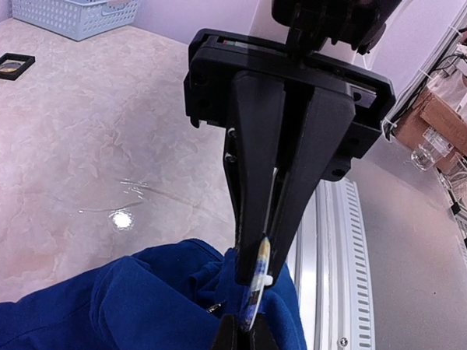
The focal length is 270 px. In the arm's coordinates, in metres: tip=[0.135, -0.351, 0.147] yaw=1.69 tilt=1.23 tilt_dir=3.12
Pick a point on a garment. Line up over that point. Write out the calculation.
Garment: pixel (132, 314)
Where the gripper would land: (237, 325)
Gap right in the image ≈ -0.038 m
Gap up in the image ≈ 0.009 m
Image right, in the arm's axes = (cos(yaw), sin(yaw)) = (cos(1.69), sin(1.69)) = (-0.119, 0.993)
Image up, in the arm's axes = (-sin(yaw), cos(yaw)) = (-0.993, -0.119)
Move = gap right × image right + gap up × image up = -0.038 × (-0.119, 0.993) + 0.009 × (-0.993, -0.119) = (-0.004, -0.039) m
Goal = tip + move = (0.135, -0.351) + (-0.004, -0.039) = (0.131, -0.390) m
Length of the move = √((-0.004)² + (-0.039)²) = 0.039 m
Lined up before the move (within 0.02 m)? 0.039 ≥ 0.02, so no
